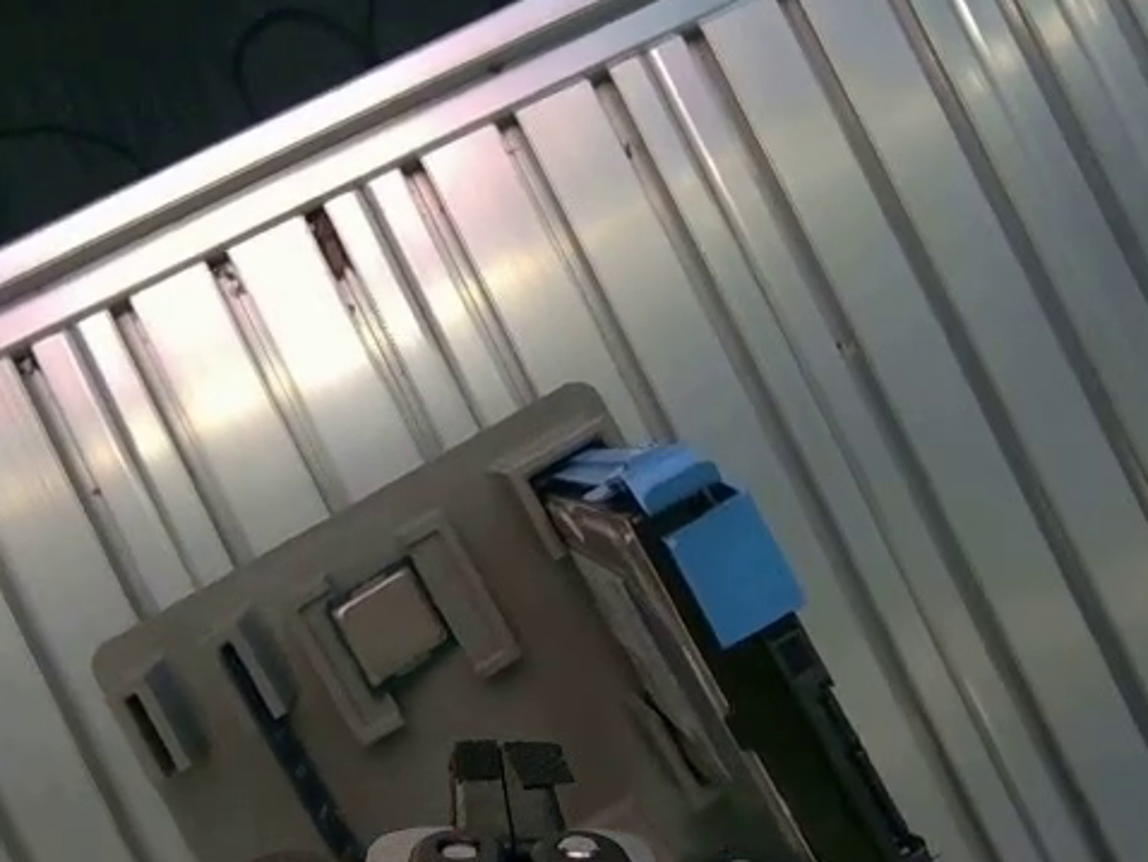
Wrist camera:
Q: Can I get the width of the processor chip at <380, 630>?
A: Best guess: 3.2 cm.
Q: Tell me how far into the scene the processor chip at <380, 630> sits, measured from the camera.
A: I'd estimate 33.3 cm.
